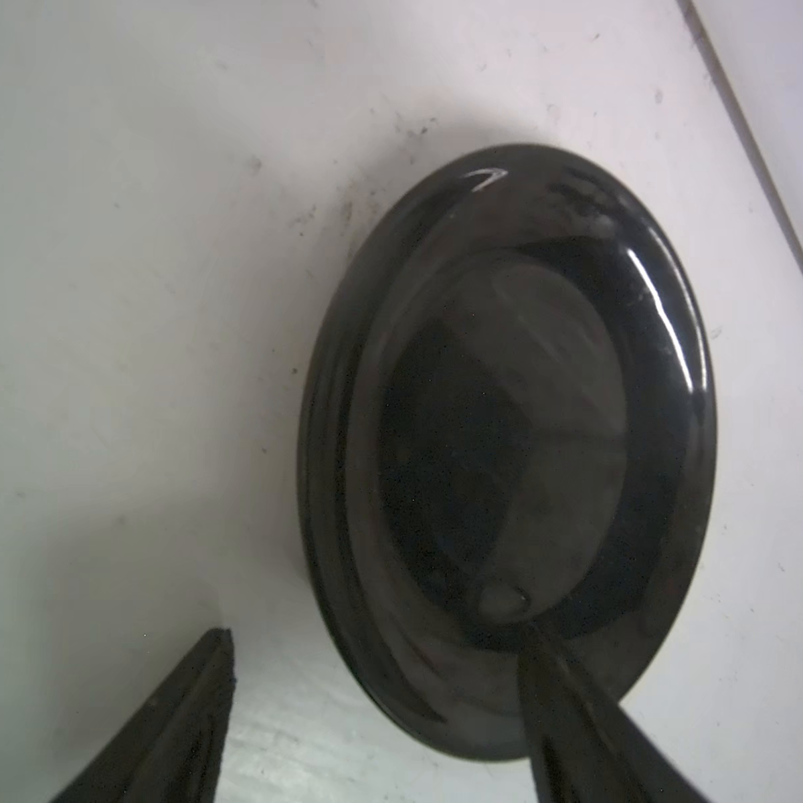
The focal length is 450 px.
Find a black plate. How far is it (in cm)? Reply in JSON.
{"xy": [507, 419], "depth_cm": 12.7}
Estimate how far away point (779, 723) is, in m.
0.22
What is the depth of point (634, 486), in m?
0.15
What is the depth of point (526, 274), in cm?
12.3
